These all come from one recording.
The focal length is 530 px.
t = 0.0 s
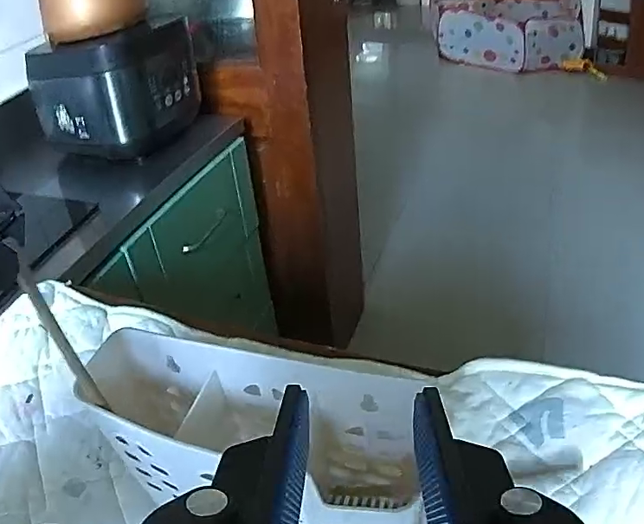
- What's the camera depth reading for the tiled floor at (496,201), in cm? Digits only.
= 212.8
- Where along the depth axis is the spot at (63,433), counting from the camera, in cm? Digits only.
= 41.7
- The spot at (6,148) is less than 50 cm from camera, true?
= no
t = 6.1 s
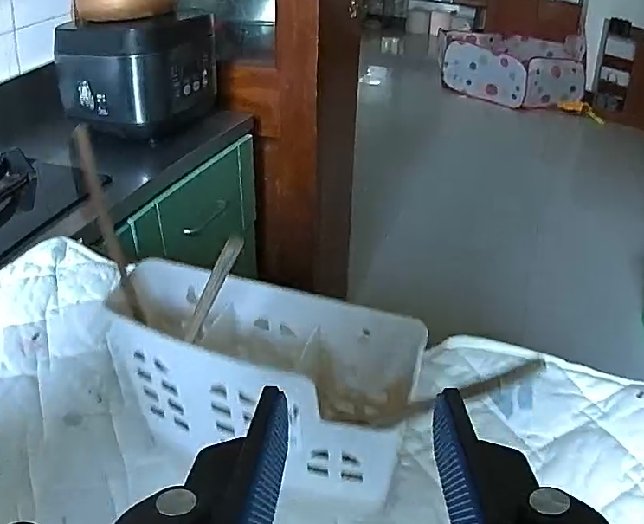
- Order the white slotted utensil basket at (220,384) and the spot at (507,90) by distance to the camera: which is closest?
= white slotted utensil basket at (220,384)
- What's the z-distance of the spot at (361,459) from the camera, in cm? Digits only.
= 30.4
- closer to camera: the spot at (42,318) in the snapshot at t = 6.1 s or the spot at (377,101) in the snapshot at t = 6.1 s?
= spot at (42,318) in the snapshot at t = 6.1 s
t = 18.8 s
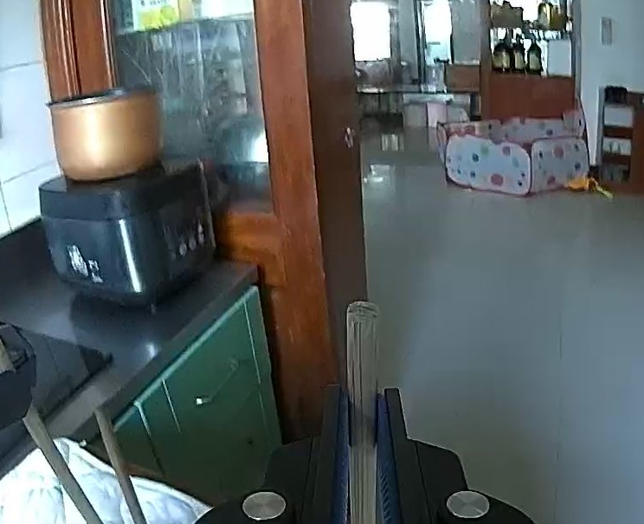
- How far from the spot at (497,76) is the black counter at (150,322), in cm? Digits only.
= 426.9
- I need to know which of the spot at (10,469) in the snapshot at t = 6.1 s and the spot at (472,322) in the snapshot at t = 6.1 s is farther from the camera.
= spot at (472,322) in the snapshot at t = 6.1 s
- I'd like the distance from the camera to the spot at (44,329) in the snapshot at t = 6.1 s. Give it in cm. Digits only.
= 49.8
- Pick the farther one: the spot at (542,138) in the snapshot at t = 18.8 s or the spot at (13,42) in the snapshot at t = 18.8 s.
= spot at (542,138) in the snapshot at t = 18.8 s
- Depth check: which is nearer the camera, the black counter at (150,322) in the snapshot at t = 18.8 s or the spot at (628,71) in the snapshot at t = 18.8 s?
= black counter at (150,322) in the snapshot at t = 18.8 s
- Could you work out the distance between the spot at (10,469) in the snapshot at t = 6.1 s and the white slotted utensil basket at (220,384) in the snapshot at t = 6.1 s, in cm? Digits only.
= 22.9
